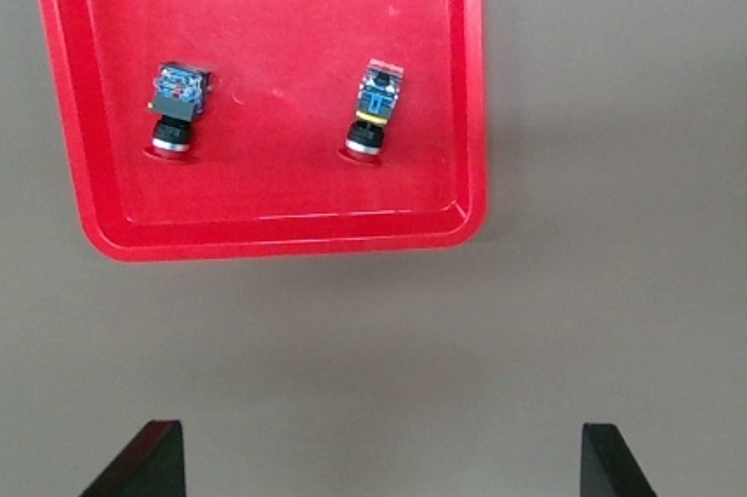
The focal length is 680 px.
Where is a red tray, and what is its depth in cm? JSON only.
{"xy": [280, 6], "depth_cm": 53.2}
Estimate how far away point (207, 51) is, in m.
0.539
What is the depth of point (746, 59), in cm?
55.5
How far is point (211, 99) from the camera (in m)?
0.549
